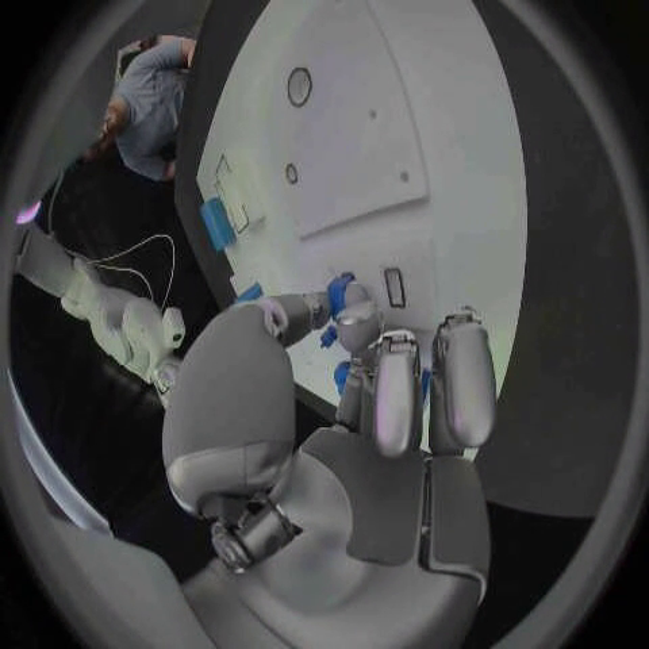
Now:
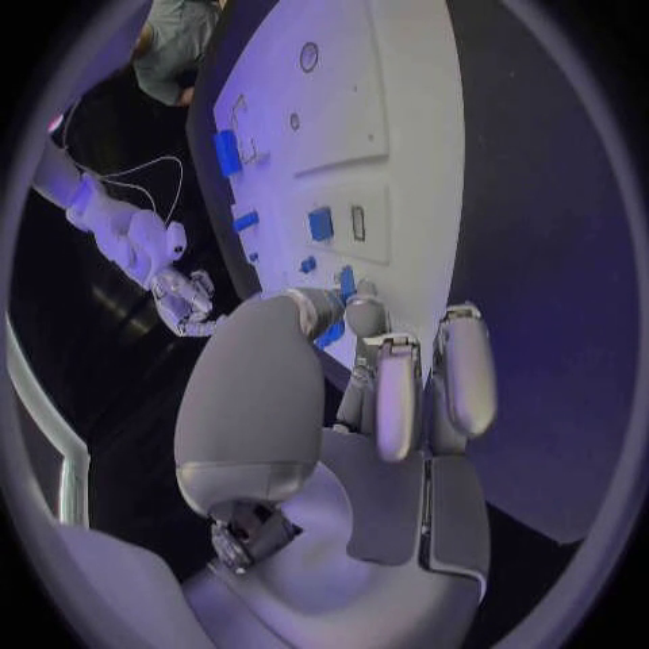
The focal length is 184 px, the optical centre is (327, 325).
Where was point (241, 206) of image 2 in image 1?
[242, 280]
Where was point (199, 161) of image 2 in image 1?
[191, 235]
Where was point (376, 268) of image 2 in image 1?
[419, 334]
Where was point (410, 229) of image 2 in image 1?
[462, 284]
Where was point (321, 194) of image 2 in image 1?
[338, 257]
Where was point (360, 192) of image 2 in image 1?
[394, 250]
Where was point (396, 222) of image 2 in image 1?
[444, 278]
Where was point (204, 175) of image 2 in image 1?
[198, 248]
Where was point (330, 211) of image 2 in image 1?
[354, 277]
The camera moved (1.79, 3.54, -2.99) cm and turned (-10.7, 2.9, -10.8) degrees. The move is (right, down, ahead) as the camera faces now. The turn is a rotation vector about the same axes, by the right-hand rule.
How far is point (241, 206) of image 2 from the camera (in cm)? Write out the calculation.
Match in image 1: (242, 280)
Lens distortion: too large to triangulate
Estimated depth ~ 28.6 cm
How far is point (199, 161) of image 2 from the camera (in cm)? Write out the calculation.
Match in image 1: (191, 235)
Lens distortion: too large to triangulate
Estimated depth ~ 36.1 cm
